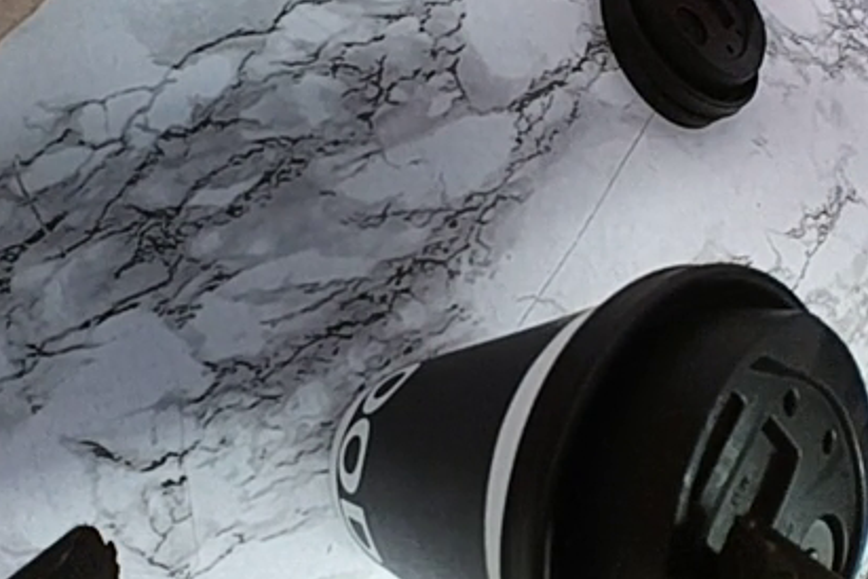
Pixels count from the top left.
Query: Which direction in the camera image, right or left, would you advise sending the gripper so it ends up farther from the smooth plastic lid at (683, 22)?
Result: left
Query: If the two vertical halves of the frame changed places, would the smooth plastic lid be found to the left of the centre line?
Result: yes
